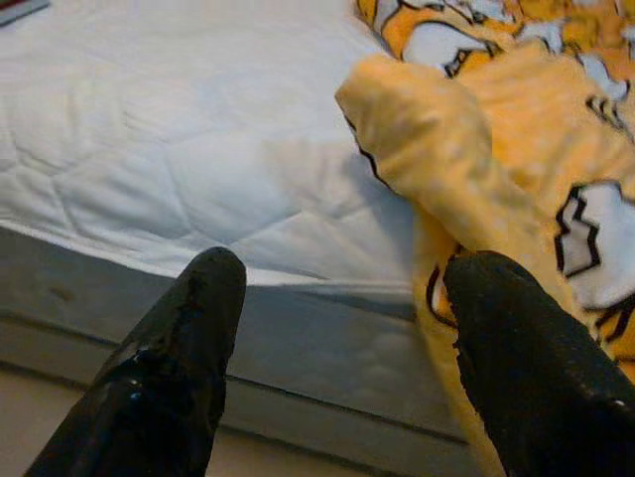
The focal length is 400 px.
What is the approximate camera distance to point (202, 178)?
395 mm

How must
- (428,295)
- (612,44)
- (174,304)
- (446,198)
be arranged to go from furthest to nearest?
(612,44) → (428,295) → (446,198) → (174,304)

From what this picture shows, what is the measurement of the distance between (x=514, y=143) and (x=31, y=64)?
534mm

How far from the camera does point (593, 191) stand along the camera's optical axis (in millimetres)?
367

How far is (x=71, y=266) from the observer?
17.91 inches

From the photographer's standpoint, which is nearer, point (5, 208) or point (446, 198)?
point (446, 198)

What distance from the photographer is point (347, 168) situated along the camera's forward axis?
0.408 m

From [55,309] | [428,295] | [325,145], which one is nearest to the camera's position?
[428,295]

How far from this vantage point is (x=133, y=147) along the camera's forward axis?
1.330 feet

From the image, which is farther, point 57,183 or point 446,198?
point 57,183

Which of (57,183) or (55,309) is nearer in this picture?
(57,183)

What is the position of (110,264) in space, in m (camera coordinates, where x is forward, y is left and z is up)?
(0.432, 0.224, -0.032)

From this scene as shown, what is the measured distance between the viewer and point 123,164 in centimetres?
39.9

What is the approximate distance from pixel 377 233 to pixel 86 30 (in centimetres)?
46.3

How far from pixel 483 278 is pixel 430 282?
0.903 ft

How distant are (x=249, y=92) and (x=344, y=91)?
173mm

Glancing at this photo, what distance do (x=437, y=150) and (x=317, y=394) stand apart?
0.389 m

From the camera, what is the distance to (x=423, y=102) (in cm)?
30.7

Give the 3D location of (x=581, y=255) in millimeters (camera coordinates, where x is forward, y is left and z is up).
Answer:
(349, -231, -18)

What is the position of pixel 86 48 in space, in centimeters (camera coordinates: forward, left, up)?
(49.2, 28.4, 23.0)

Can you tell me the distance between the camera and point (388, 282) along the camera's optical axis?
1.244ft

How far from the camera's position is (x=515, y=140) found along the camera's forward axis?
1.307 feet

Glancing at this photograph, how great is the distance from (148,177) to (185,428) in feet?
1.227
